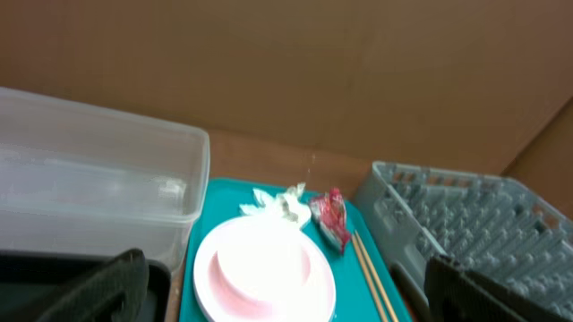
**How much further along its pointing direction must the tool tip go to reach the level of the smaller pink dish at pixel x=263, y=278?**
0.177 metres.

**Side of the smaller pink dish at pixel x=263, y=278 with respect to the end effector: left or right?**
Left.

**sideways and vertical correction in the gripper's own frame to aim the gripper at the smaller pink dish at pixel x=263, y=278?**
0.028 metres to the left, 0.203 metres down.

